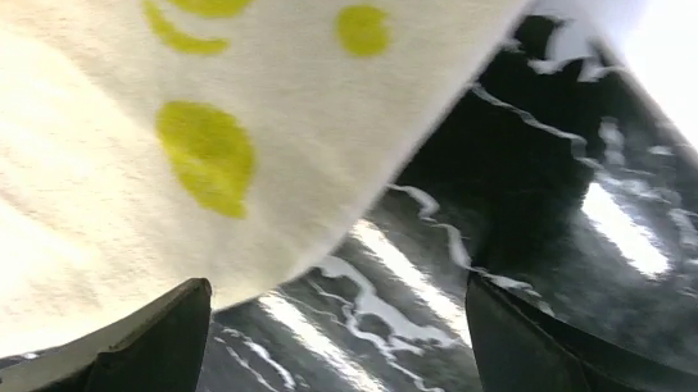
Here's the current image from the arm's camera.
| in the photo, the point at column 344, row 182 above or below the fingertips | above |
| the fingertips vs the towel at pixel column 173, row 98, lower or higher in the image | lower |
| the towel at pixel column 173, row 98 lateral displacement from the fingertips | 0.05 metres left |
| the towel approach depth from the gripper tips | 0.04 metres |
